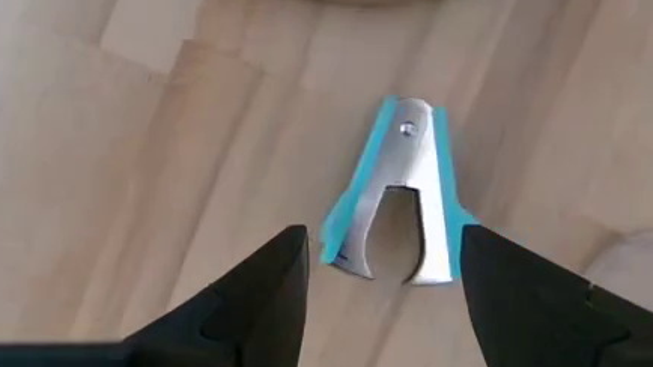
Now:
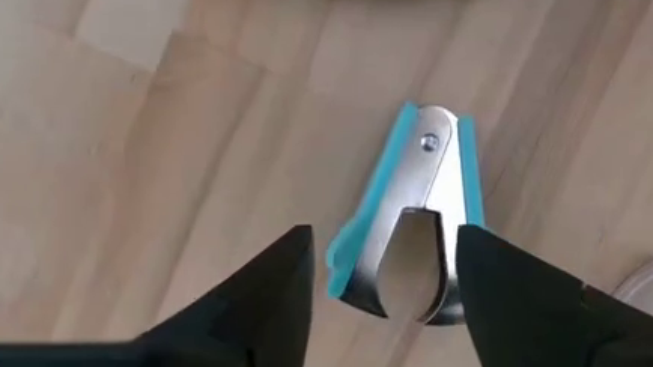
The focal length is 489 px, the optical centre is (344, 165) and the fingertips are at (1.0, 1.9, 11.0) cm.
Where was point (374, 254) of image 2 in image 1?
[362, 224]
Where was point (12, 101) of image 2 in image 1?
[45, 104]
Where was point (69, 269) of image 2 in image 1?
[94, 255]
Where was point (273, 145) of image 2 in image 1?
[272, 137]
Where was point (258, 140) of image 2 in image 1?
[259, 133]
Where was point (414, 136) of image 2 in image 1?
[394, 124]
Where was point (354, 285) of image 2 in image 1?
[345, 250]
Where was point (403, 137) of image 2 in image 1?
[385, 126]
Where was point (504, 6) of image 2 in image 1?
[472, 9]
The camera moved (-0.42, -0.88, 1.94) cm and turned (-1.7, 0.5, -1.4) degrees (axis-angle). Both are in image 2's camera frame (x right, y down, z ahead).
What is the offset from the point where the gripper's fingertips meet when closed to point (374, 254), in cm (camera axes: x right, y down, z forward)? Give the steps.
Match in image 1: (362, 224)
Lens distortion: small
With the camera's turn undone = (362, 224) rotated by (1.7, -0.5, 1.4) degrees = (356, 210)
Disparity in y = 210 − 254 = -44 px
Pixels from centre = 210 − 165 = 45 px
Depth = (focal length × move down − pixels from centre × move ahead) ÷ disparity = (489 × (-0.88) − 45 × 1.94) ÷ (-44) = (-430.32 − 87.3) ÷ (-44) = -517.62 ÷ (-44) = 11.8 cm
Right of the camera = (x − centre x) × depth ÷ focal length = (374 − 344) × 11.8 ÷ 489 = 0.7 cm
Down from the camera = (y − centre y) × depth ÷ focal length = (254 − 165) × 11.8 ÷ 489 = 2.1 cm
Offset = (right, down, depth) − fingertips = (0.7, 2.1, 11.8) − (1.0, 1.9, 11.0) = (-0.3, 0.2, 0.8) cm
Between the fingers? maybe
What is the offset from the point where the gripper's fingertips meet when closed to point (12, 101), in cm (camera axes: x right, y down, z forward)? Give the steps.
Match in image 1: (45, 104)
Lens distortion: small
With the camera's turn undone = (45, 104) rotated by (1.7, -0.5, 1.4) degrees = (40, 81)
Disparity in x = 40 − 12 = 28 px
Pixels from centre = 40 − 344 = -304 px
Depth = (focal length × move right − pixels from centre × move ahead) ÷ disparity = (489 × (-0.42) − (-304) × 1.94) ÷ 28 = (-205.38 − (-589.76)) ÷ 28 = 384.38 ÷ 28 = 13.7 cm
Right of the camera = (x − centre x) × depth ÷ focal length = (12 − 344) × 13.7 ÷ 489 = -9.3 cm
Down from the camera = (y − centre y) × depth ÷ focal length = (101 − 165) × 13.7 ÷ 489 = -1.8 cm
Offset = (right, down, depth) − fingertips = (-9.3, -1.8, 13.7) − (1.0, 1.9, 11.0) = (-10.3, -3.7, 2.7) cm
Between the fingers? no
